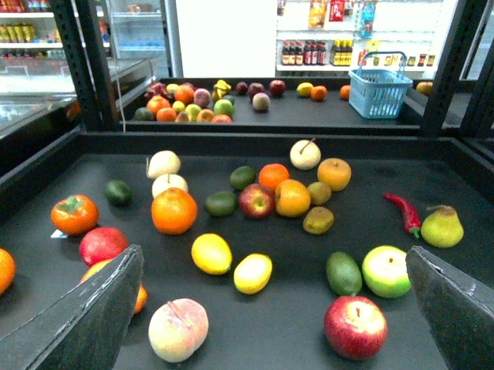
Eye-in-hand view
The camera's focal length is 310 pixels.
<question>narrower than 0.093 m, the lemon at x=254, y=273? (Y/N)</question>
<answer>Y.</answer>
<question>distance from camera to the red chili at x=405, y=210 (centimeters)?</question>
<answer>72.7 cm.</answer>
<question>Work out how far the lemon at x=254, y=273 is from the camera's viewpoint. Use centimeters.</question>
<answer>51.4 cm.</answer>
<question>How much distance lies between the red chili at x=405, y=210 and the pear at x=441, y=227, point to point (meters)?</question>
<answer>0.122 m.</answer>
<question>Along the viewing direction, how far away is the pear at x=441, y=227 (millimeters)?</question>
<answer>608 mm.</answer>
